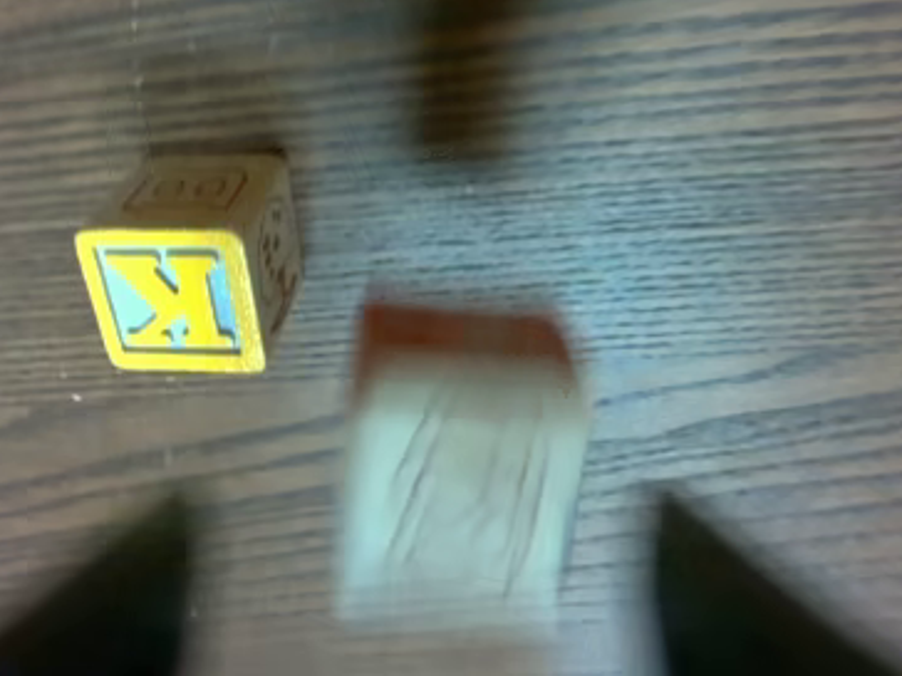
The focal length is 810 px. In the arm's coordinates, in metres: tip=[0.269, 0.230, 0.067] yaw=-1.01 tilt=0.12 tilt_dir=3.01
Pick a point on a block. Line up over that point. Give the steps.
Block: pixel (189, 246)
Going straight down, the gripper lands at: (447, 217)
Offset right in the image ≈ -0.041 m
Offset up in the image ≈ 0.009 m, after correcting for the viewing angle (in raw pixels, the point is below the landing spot)
Image right, in the arm's axes = (cos(yaw), sin(yaw)) = (cos(-1.01), sin(-1.01)) = (0.532, -0.847)
Image up, in the arm's axes = (-sin(yaw), cos(yaw)) = (0.847, 0.532)
Move = offset right * image right + offset up * image up = -0.041 * (0.532, -0.847) + 0.009 * (0.847, 0.532) = (-0.014, 0.040) m
Target = tip + move = (0.269, 0.230) + (-0.014, 0.040) = (0.255, 0.270) m
Length of the move = sqrt((-0.014)^2 + 0.040^2) = 0.042 m
Lined up already (within 0.02 m)? 0.042 >= 0.02, so no
